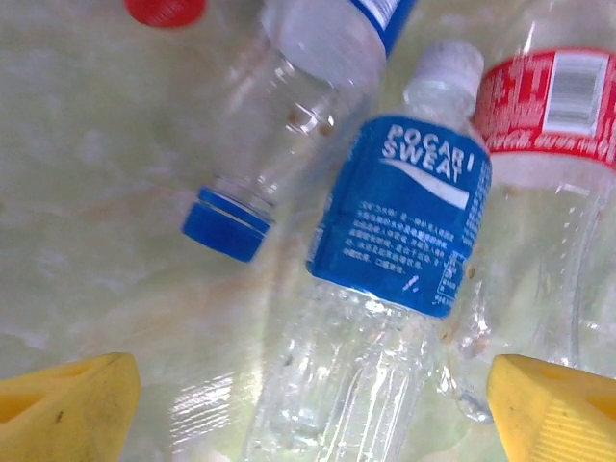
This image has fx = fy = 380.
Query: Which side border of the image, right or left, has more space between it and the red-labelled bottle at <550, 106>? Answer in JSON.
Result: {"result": "left"}
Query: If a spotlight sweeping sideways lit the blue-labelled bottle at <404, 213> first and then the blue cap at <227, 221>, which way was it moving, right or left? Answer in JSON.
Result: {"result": "left"}
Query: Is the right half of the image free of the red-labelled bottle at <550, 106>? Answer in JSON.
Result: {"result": "no"}
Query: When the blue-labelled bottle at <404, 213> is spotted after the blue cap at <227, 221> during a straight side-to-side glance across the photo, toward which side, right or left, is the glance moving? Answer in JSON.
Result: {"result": "right"}
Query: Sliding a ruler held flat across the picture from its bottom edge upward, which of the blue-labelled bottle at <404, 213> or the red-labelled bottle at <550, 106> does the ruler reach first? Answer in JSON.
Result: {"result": "the blue-labelled bottle"}
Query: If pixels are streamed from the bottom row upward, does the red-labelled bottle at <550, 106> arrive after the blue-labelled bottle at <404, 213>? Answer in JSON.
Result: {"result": "yes"}
